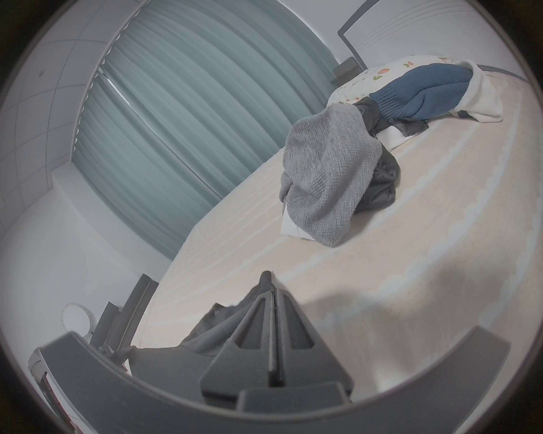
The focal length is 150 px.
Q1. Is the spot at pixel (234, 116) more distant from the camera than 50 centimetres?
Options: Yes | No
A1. Yes

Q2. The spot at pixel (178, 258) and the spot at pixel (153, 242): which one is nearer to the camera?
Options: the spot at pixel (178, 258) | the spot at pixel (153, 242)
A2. the spot at pixel (178, 258)

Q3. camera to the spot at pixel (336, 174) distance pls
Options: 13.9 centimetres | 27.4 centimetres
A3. 13.9 centimetres

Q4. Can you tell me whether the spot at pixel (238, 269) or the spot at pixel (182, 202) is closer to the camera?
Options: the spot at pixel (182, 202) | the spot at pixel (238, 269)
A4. the spot at pixel (238, 269)

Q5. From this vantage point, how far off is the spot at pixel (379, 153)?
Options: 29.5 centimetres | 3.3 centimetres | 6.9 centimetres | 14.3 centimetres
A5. 14.3 centimetres

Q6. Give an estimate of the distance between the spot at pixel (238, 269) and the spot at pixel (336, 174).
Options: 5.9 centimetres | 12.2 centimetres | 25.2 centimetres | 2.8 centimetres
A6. 25.2 centimetres

